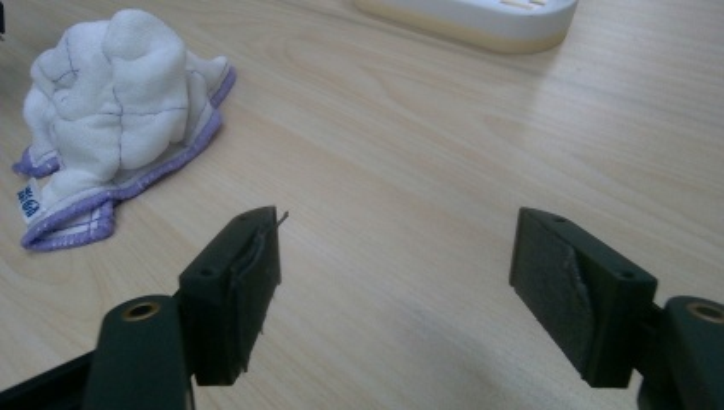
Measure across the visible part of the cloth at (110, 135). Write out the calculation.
Actual span ≈ 8.8 cm
Edge pixels: (39, 57), (152, 182)
Span in pixels = √((152 - 39)² + (182 - 57)²) = 169 px
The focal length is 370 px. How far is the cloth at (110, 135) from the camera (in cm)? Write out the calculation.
Distance = focal length × actual span / span in pixels = 370 × 8.8 / 169 = 19.3 cm
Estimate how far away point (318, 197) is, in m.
0.18
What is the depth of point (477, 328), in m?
0.14
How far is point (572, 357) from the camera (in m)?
0.08
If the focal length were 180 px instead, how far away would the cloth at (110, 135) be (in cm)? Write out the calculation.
Distance = focal length × actual span / span in pixels = 180 × 8.8 / 169 = 9.4 cm
